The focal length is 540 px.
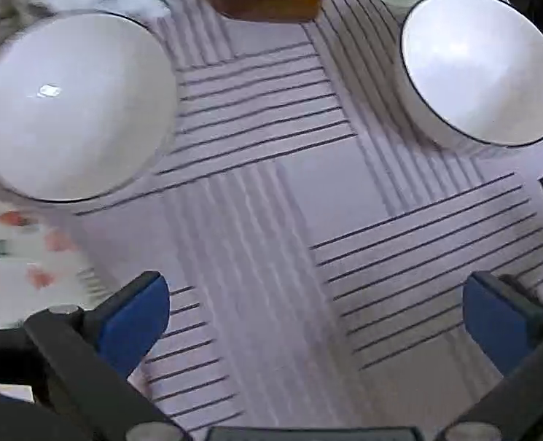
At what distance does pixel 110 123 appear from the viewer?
1.044 feet

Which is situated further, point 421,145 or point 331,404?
point 421,145

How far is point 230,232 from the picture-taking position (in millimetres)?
305

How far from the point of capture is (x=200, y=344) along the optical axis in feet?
0.928

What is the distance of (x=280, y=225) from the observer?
310 millimetres

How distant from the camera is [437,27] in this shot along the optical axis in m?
0.340

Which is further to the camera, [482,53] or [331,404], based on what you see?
[482,53]

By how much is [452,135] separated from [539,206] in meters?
0.085

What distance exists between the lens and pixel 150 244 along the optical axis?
0.977 feet

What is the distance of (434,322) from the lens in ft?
0.980

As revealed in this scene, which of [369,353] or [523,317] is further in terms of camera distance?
[369,353]

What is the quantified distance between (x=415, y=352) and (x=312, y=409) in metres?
0.066

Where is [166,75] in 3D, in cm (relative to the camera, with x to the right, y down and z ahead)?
(-6.2, -8.3, 30.3)

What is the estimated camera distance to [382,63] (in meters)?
0.354

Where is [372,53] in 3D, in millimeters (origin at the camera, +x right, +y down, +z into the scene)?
(69, -114, 356)

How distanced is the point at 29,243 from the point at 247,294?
0.390 feet

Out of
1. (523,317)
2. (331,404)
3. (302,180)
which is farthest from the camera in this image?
(302,180)

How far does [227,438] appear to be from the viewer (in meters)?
0.064

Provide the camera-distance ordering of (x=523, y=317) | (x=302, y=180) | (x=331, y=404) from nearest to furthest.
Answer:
1. (x=523, y=317)
2. (x=331, y=404)
3. (x=302, y=180)

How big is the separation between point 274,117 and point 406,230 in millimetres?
106

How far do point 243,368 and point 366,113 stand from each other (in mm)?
176

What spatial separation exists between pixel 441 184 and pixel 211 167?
0.467 feet

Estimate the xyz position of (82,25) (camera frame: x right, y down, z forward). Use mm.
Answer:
(-112, -111, 290)
